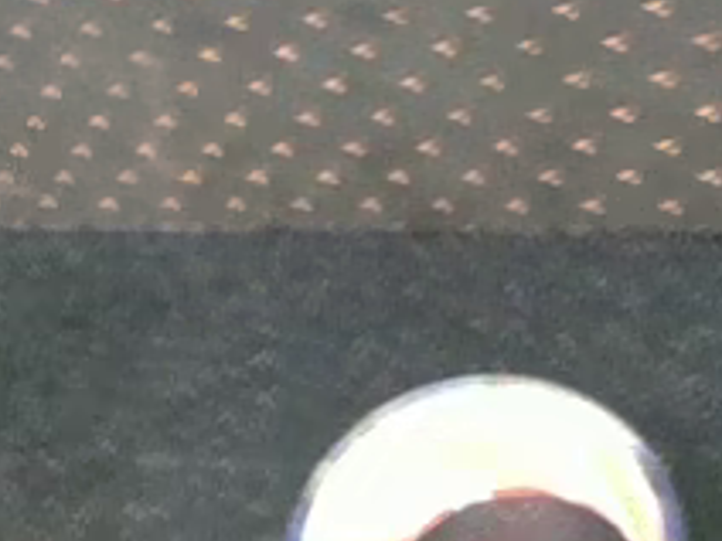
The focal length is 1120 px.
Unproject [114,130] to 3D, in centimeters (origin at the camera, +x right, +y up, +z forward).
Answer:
(-8.4, 4.9, 39.7)

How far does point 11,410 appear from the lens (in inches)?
15.39

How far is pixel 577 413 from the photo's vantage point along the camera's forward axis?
27.3cm

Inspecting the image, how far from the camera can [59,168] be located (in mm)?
420

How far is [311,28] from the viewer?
339 mm

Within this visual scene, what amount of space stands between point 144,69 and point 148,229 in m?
0.077

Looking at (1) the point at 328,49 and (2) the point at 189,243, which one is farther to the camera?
(2) the point at 189,243

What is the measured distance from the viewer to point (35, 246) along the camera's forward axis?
441 mm

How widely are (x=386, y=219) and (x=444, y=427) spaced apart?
0.400 feet

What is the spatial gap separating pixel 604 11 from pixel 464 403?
0.116m

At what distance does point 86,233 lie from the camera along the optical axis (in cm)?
43.9

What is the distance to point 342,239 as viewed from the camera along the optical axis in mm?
399

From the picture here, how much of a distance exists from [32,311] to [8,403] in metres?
0.040

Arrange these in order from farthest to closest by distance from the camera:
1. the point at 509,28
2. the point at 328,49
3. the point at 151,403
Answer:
the point at 151,403
the point at 328,49
the point at 509,28

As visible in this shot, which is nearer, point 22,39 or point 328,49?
point 328,49

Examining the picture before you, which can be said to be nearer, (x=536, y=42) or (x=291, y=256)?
(x=536, y=42)

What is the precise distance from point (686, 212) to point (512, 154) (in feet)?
0.195

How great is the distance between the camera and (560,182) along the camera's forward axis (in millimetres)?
357

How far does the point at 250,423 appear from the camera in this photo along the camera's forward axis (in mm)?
360

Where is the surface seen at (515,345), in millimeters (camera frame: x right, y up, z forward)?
(49, -23, 350)

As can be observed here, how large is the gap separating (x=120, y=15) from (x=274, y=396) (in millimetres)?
130

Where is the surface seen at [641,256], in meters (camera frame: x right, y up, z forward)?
(0.092, 0.004, 0.357)

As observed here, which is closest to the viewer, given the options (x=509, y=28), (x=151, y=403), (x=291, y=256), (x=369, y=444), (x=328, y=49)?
(x=369, y=444)
